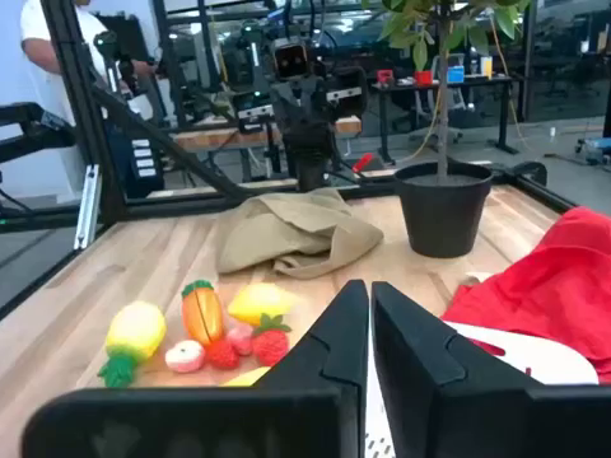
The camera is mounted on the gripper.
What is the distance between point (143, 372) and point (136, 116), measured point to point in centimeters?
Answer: 49.0 cm
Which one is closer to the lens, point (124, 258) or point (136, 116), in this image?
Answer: point (124, 258)
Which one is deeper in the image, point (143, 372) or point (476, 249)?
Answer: point (476, 249)
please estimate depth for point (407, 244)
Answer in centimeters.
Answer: 55.2 cm
